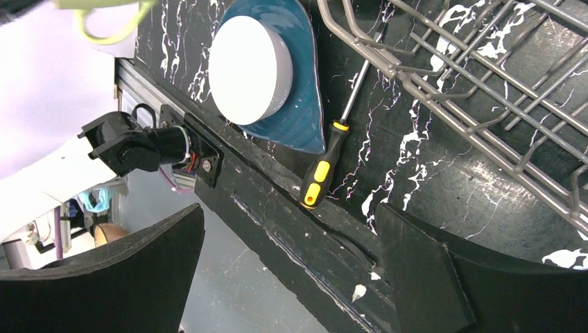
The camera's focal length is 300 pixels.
the white bowl located at <250, 69> along-axis offset from the fingertips: 0.20 metres
the yellow-and-black screwdriver located at <324, 166> along-axis offset from the fingertips: 0.12 metres
the yellow-and-black screwdriver located at <324, 166> L/R of the gripper: right
TCP lateral offset to the white bowl located at <250, 69>: 0.04 metres to the left
